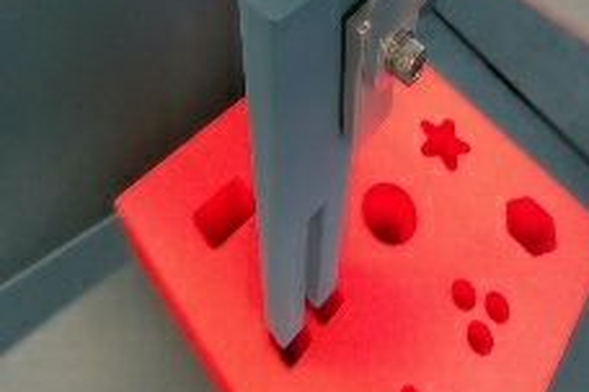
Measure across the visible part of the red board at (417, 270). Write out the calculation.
Real size ≈ 24.1 cm
Endpoints: (224, 390), (557, 184)
Size in pixels = √((557 − 224)² + (390 − 184)²) = 392 px
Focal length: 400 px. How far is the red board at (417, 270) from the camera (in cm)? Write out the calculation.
Depth = focal length × real size / size in pixels = 400 × 24.1 / 392 = 24.6 cm
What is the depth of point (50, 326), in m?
0.248
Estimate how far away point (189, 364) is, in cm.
24.7
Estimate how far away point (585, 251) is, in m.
0.259
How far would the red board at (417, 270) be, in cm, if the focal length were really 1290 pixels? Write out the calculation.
Depth = focal length × real size / size in pixels = 1290 × 24.1 / 392 = 79.3 cm
